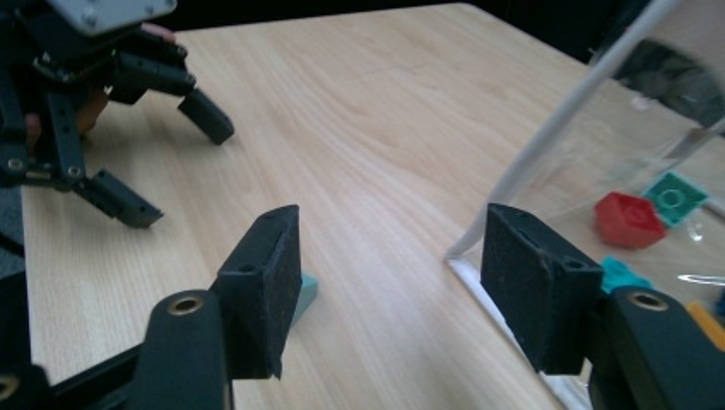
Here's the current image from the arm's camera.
Prompt: Estimate the distance from the camera to point (60, 199).
Response: 0.234m

Prompt: Quick one: depth of point (161, 156)?
Response: 0.273m

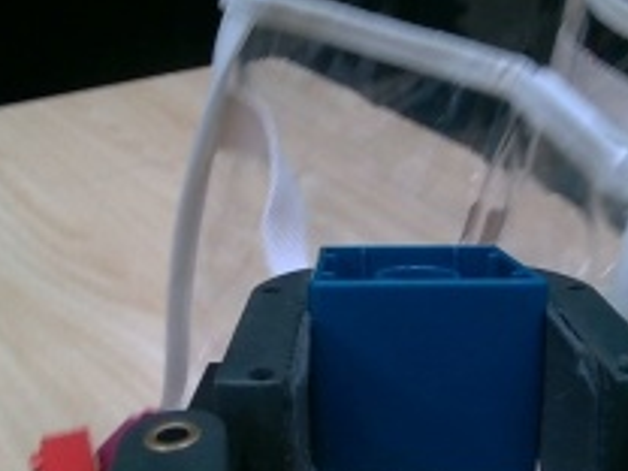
Prompt: Estimate the distance from the camera to point (291, 218).
Response: 0.221m

Prompt: Quick one: depth of point (243, 4)?
Response: 0.212m

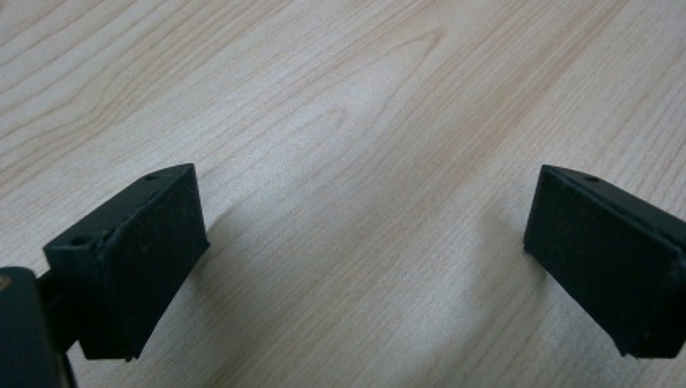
Prompt: Estimate the distance from the camera to point (408, 105).
Response: 0.115m

Prompt: Quick one: depth of point (241, 215)?
Response: 0.100m

